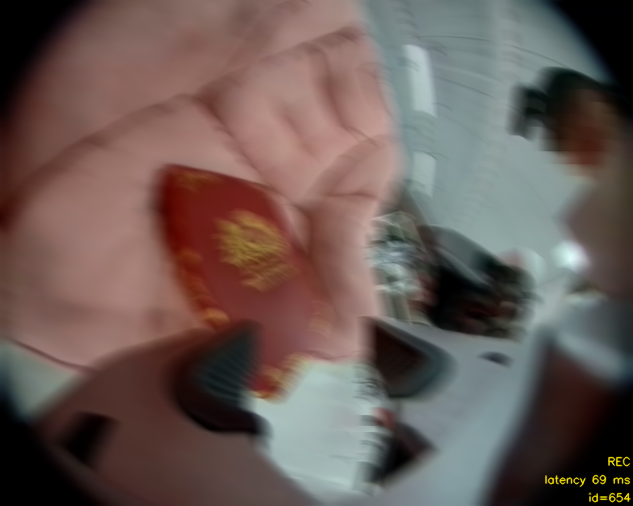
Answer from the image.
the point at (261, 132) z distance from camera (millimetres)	254
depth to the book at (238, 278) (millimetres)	142
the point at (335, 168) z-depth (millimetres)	415
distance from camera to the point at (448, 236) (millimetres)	117
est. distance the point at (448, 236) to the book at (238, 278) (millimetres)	213
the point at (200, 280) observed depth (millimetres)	114
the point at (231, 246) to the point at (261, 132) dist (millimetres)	267
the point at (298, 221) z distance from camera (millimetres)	367
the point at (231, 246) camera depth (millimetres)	148
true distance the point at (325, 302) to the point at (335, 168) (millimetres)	379
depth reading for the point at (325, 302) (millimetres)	268
